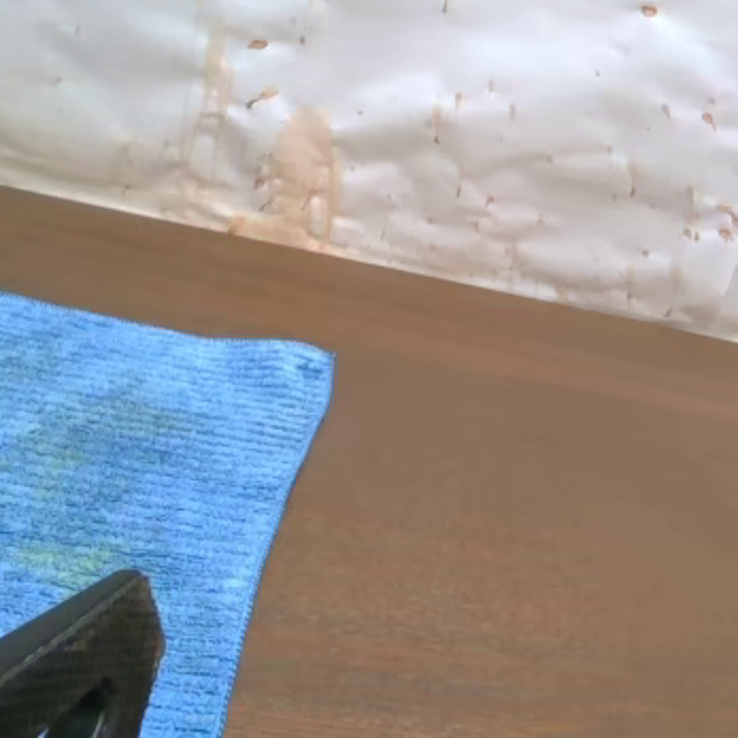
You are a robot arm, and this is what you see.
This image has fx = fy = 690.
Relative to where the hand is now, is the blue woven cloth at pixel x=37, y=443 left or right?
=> left
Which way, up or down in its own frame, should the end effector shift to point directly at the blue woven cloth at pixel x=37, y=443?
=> Down.
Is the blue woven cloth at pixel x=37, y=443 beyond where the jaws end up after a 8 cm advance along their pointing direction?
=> Yes.
